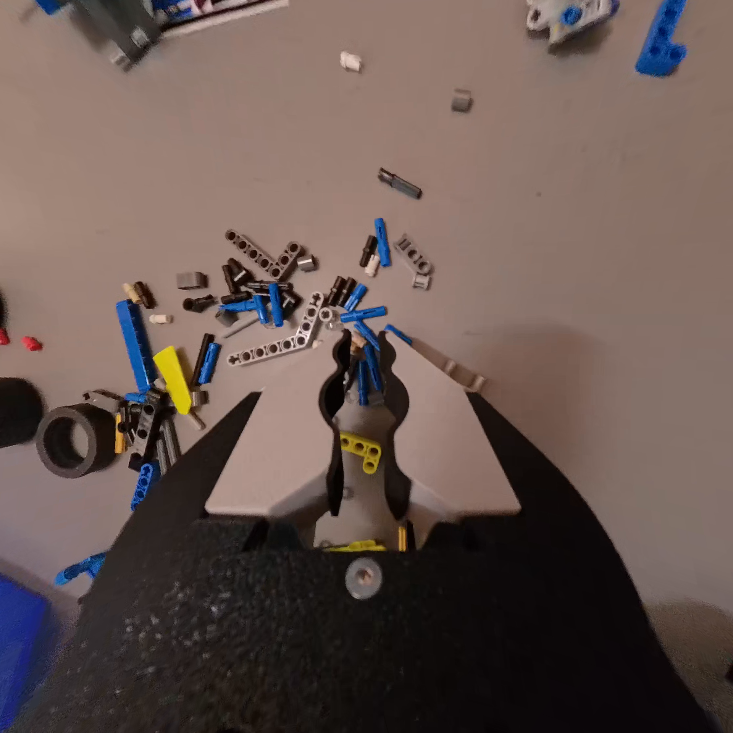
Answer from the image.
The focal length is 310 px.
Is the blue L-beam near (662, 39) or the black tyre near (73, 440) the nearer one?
The blue L-beam.
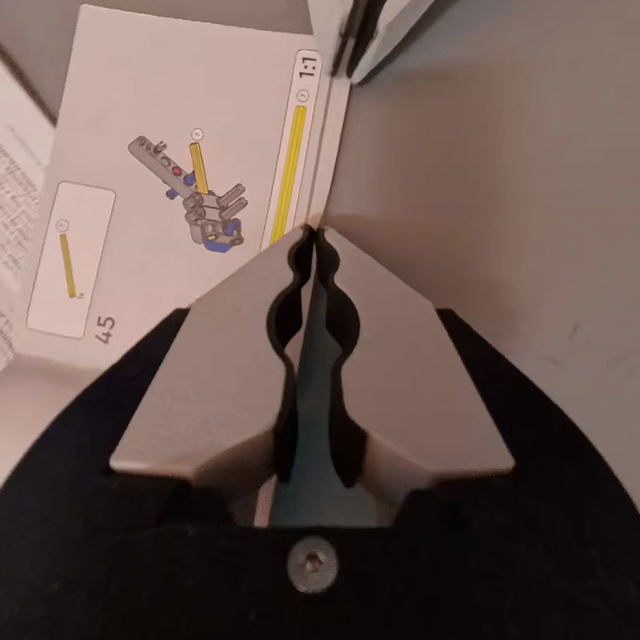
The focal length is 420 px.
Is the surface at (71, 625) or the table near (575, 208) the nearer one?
The surface at (71, 625).
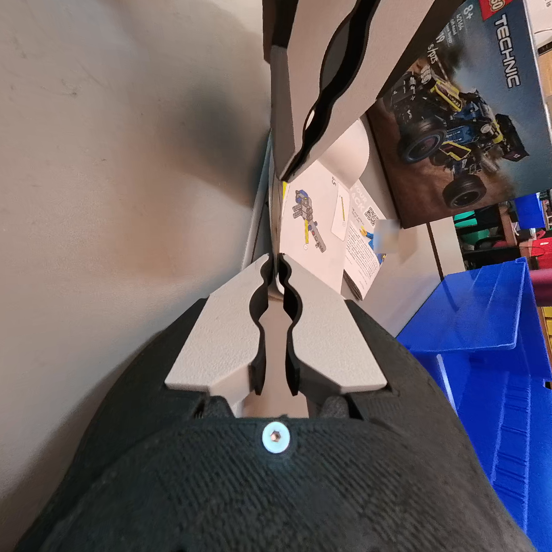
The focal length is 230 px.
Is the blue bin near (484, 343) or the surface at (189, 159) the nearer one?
The surface at (189, 159).
